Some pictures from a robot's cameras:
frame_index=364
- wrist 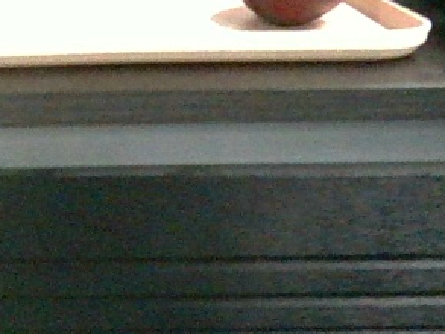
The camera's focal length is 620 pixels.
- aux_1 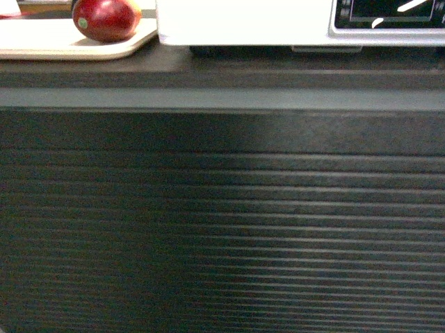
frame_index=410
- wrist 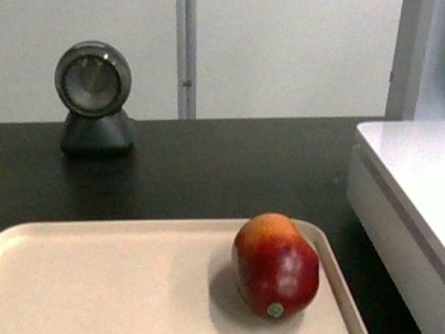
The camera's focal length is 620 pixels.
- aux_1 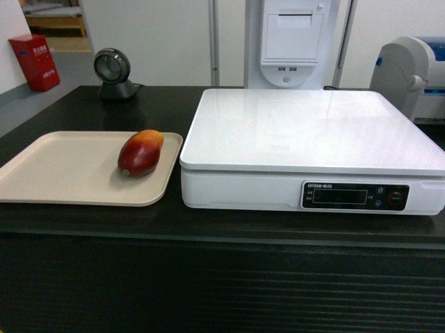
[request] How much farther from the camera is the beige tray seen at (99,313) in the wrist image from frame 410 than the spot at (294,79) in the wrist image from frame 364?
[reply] 6.4 inches
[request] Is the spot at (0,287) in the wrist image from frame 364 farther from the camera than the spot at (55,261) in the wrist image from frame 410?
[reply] nope
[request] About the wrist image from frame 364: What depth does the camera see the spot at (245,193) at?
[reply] around 11.8 inches
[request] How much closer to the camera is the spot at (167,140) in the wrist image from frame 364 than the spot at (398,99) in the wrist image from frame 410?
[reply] 16.9 inches
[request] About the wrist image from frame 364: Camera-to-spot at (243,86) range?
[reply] around 11.2 inches
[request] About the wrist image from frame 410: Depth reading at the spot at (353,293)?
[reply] around 19.0 inches
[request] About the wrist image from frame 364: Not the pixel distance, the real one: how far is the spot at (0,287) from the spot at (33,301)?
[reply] around 0.7 inches
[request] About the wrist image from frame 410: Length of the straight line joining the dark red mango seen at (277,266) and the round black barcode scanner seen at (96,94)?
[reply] around 15.8 inches
